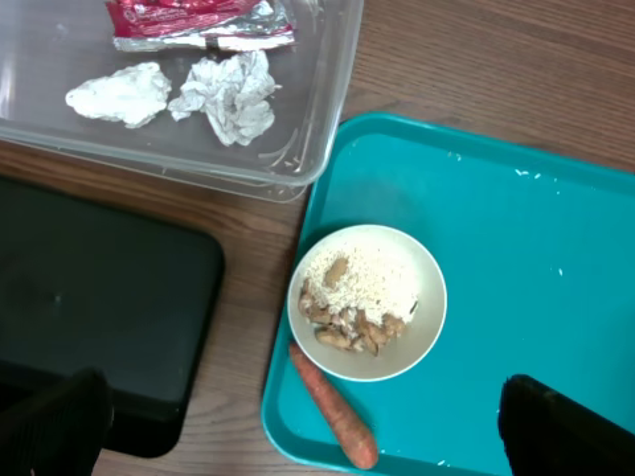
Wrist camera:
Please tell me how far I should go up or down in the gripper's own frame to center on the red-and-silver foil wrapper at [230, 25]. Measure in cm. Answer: up 7.5cm
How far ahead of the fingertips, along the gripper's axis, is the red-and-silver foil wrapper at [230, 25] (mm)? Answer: 267mm
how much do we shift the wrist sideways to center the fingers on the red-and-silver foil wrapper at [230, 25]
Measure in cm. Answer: left 5.4cm
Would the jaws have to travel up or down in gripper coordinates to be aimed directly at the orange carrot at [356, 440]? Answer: down
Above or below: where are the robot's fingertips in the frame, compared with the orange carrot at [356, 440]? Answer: above
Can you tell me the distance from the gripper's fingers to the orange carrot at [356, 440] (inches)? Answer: 11.4in
